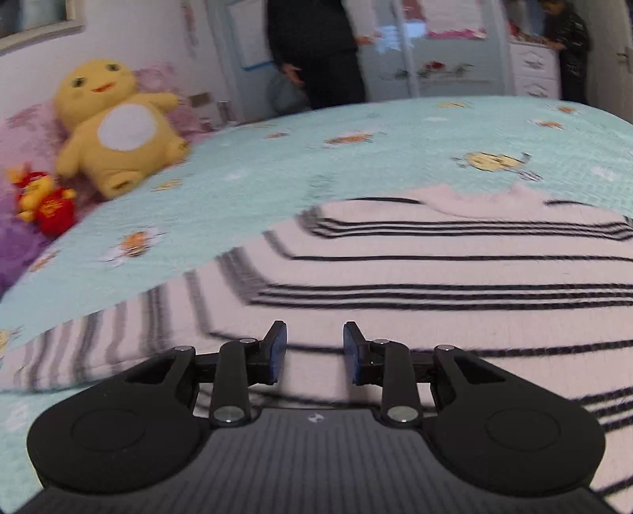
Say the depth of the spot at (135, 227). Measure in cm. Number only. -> 47.9
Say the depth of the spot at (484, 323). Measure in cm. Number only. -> 15.9
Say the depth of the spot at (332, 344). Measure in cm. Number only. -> 17.5
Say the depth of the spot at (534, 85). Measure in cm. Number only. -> 133.8
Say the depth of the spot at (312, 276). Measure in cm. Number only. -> 23.2
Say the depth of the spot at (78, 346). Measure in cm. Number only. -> 21.4
